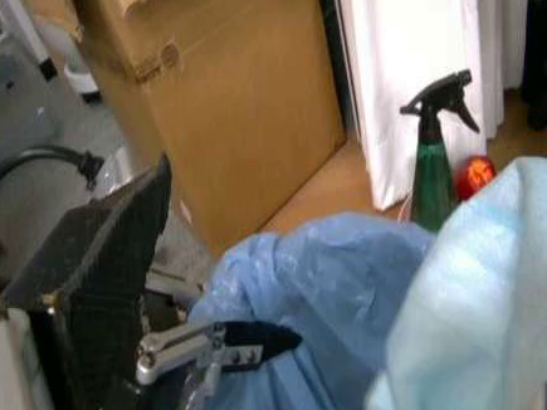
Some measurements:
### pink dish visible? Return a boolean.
False

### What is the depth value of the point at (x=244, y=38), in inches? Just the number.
26

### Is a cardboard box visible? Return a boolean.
True

